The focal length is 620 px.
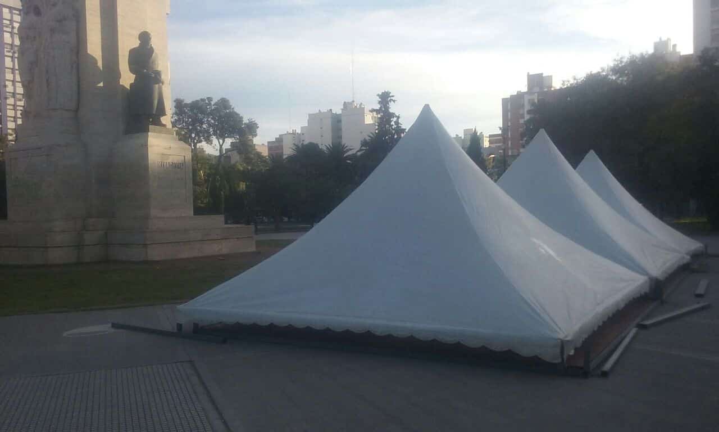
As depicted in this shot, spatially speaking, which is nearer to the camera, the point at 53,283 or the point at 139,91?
the point at 53,283

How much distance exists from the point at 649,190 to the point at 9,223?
32.8 metres

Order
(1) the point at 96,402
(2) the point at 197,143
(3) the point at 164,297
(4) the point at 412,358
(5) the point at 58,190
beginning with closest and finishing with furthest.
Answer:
1. (1) the point at 96,402
2. (4) the point at 412,358
3. (3) the point at 164,297
4. (5) the point at 58,190
5. (2) the point at 197,143

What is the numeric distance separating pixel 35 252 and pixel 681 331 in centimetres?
1731

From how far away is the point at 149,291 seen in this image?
13523 mm

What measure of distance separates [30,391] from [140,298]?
20.2 ft

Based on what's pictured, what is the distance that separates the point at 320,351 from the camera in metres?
7.88

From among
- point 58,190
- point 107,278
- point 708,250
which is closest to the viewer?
point 107,278

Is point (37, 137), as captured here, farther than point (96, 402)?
Yes

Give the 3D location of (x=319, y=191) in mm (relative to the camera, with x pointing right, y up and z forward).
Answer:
(-3001, 1826, 46406)

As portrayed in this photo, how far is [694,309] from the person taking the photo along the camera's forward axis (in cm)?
1050

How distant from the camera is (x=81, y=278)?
51.1ft

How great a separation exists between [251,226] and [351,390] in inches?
666

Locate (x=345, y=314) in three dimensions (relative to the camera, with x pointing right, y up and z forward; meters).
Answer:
(-0.18, -1.21, 7.64)

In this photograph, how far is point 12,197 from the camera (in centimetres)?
1984

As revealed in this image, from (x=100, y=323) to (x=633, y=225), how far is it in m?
12.2

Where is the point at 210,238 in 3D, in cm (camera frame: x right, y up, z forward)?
(-501, -75, 2086)

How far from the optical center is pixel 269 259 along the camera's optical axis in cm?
954

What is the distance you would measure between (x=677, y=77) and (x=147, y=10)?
95.7 ft

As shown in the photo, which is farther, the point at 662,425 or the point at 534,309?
the point at 534,309

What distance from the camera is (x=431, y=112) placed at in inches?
398

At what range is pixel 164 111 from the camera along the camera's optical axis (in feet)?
68.3

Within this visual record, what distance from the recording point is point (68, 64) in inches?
771
